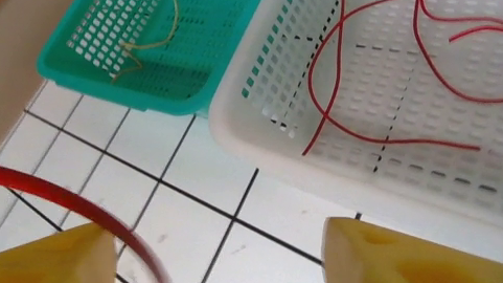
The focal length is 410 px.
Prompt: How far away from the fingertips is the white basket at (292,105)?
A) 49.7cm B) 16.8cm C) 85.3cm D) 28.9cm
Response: D) 28.9cm

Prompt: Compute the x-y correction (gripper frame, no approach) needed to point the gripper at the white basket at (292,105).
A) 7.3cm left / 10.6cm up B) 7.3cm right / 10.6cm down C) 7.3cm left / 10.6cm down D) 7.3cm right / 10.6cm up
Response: B) 7.3cm right / 10.6cm down

